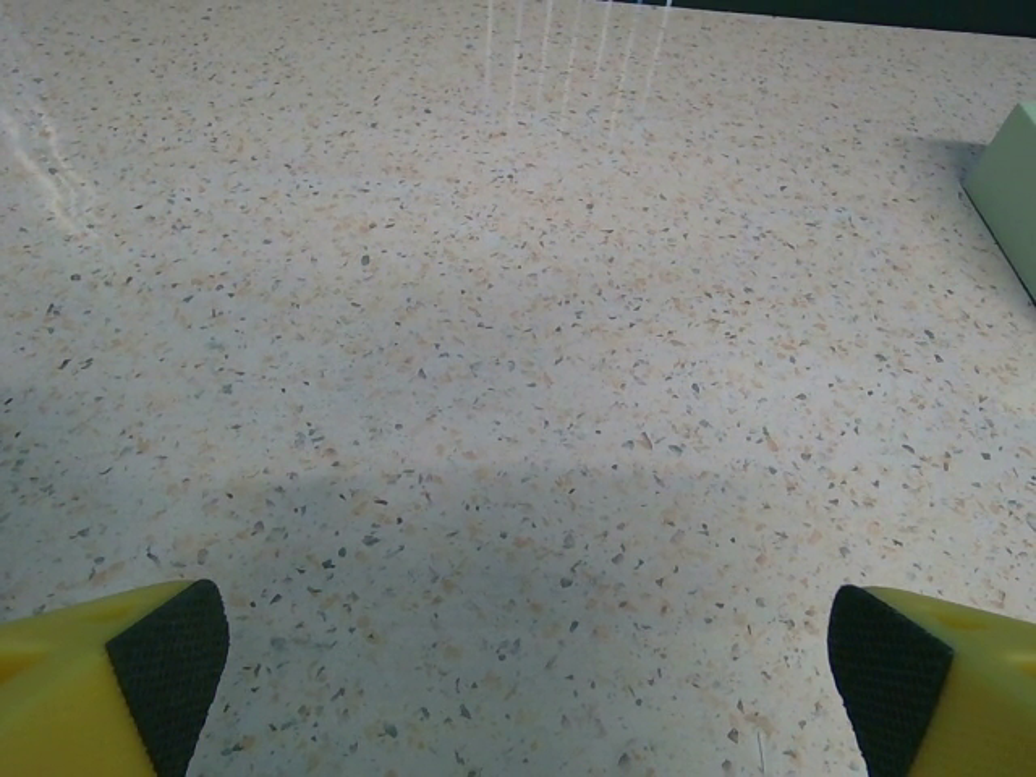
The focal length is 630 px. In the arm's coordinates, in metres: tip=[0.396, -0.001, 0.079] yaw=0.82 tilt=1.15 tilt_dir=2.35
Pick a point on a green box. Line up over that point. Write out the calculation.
Green box: at (1001, 185)
Where the gripper would land: (498, 716)
Offset right in the picture ≈ 0.209 m
Offset up in the picture ≈ 0.210 m
Picture right, in the arm's axes = (cos(yaw), sin(yaw)) = (cos(0.82), sin(0.82)) = (0.682, 0.731)
Picture up, in the arm's axes = (-sin(yaw), cos(yaw)) = (-0.731, 0.682)
Move = offset right × picture right + offset up × picture up = 0.209 × (0.682, 0.731) + 0.210 × (-0.731, 0.682) = (-0.011, 0.296) m
Goal = tip + move = (0.396, -0.001) + (-0.011, 0.296) = (0.385, 0.295) m
Length of the move = √((-0.011)² + 0.296²) = 0.296 m
Lined up before moving (within 0.02 m)? 0.296 ≥ 0.02, so no
